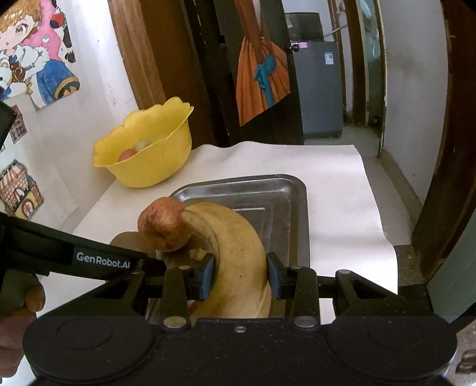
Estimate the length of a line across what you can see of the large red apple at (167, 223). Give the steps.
Physical size ~ 6.0 cm
Edges: (149, 205), (186, 243)
Apparent size = sqrt((186 - 149)**2 + (243 - 205)**2) = 53 px
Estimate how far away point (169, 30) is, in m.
0.403
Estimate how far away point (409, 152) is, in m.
0.926
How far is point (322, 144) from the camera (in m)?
1.663
